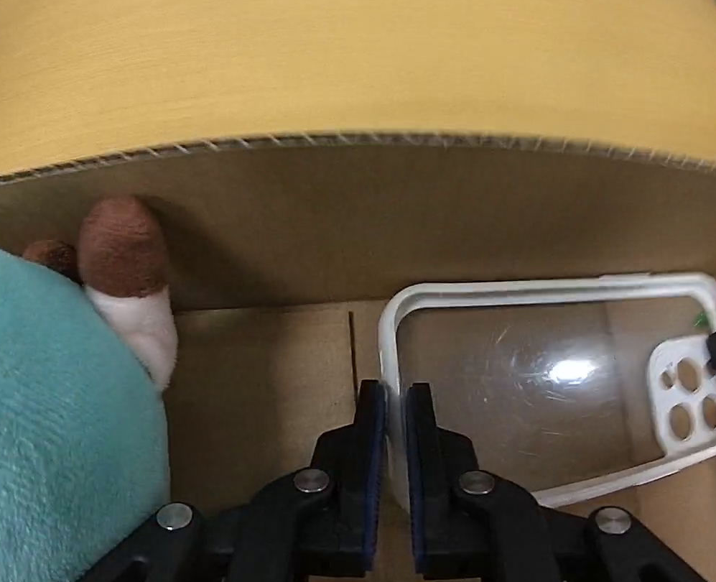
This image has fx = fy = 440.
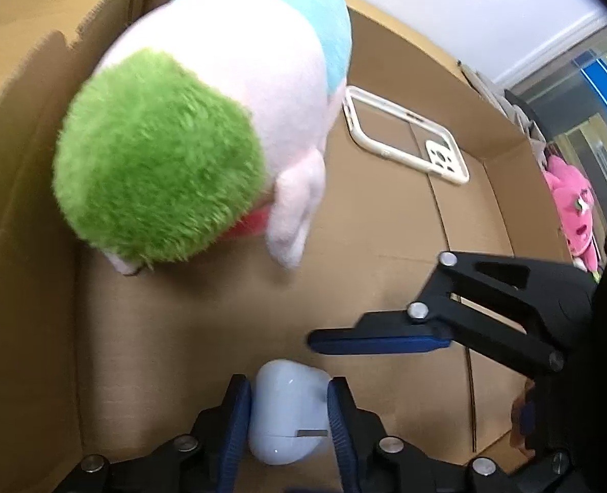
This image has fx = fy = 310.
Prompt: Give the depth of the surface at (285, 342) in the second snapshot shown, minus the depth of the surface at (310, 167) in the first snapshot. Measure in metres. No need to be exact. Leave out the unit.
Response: 0.06

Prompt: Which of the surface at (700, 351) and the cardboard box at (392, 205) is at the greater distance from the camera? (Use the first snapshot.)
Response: surface at (700, 351)

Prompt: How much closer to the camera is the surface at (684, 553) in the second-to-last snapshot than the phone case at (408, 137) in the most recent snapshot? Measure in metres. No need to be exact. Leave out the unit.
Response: 0.17

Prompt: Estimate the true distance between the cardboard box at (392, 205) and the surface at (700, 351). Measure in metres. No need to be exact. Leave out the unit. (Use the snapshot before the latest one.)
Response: 0.14

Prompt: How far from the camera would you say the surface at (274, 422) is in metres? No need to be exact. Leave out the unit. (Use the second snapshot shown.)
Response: 0.10

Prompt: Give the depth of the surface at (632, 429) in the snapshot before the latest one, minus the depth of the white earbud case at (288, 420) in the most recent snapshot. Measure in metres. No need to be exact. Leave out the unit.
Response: 0.03

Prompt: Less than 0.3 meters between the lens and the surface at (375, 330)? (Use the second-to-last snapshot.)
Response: Yes.

